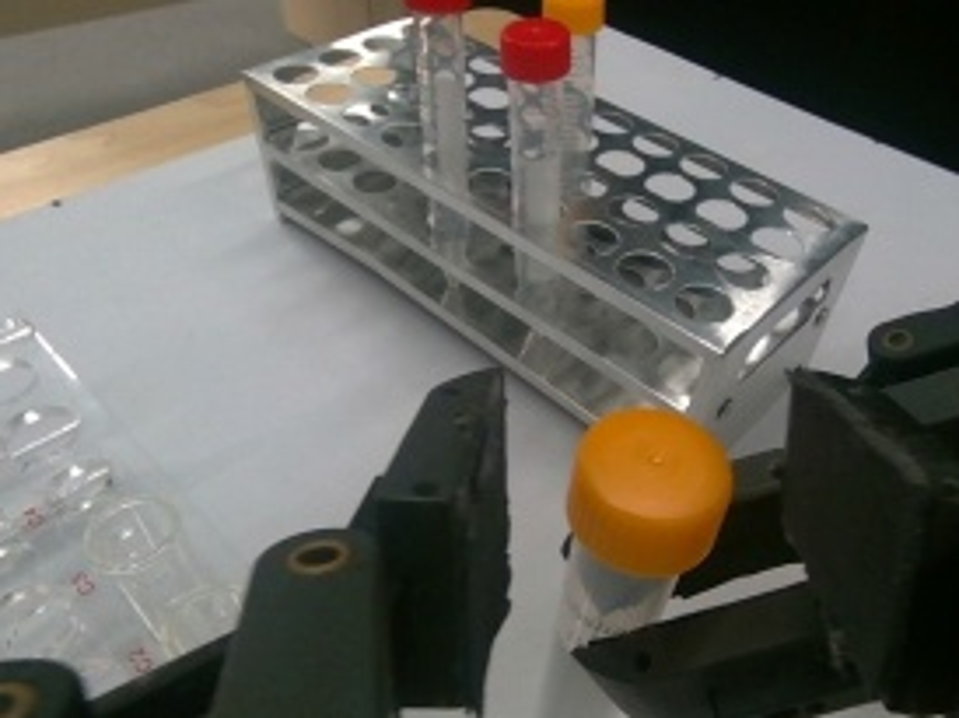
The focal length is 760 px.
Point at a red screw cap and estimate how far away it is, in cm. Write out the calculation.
Location: (537, 40)
Opposite edges: (502, 50), (568, 50)
Size in pixels = 568 - 502 = 66 px
Physical size ~ 1.9 cm
Depth = focal length * physical size / size in pixels = 760 * 1.9 / 66 = 21.9 cm
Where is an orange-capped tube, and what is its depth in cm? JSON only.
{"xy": [649, 481], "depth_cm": 9.7}
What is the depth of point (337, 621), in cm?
6.4
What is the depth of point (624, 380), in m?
0.26
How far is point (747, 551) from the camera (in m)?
0.14
